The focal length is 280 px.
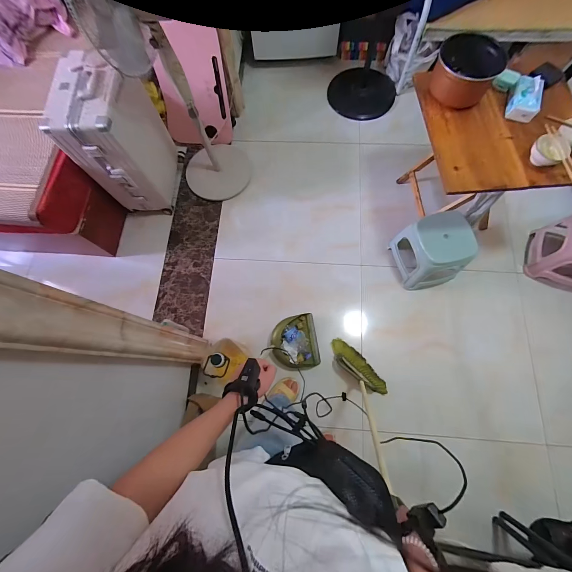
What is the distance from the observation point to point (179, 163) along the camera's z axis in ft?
5.729

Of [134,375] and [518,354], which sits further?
[518,354]

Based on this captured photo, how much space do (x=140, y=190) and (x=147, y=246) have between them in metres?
0.366

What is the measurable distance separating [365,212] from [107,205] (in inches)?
55.13

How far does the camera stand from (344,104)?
1876mm

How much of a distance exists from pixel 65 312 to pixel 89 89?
102.5 centimetres

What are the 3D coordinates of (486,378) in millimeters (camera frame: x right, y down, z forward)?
(971, 448, 1369)

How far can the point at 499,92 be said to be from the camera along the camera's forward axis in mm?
1161

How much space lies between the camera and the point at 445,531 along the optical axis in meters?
1.142

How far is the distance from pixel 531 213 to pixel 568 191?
0.281 metres

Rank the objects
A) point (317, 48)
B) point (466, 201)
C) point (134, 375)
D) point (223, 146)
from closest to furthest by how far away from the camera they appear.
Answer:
point (134, 375), point (466, 201), point (223, 146), point (317, 48)

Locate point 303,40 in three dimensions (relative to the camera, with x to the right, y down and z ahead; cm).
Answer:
(11.7, -159.7, 183.7)

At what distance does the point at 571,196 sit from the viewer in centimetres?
163.1

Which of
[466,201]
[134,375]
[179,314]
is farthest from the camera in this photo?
[179,314]

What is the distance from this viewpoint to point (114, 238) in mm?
1597

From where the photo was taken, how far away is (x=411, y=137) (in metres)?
1.846

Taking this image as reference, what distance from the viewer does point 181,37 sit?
53.24 inches

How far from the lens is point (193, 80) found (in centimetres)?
149.7

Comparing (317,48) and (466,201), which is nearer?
(466,201)

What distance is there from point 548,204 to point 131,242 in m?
2.405

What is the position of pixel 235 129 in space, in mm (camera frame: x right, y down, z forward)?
(-342, -1053, 1902)

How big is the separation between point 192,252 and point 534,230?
188.3 cm

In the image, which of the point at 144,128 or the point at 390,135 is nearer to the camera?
the point at 144,128
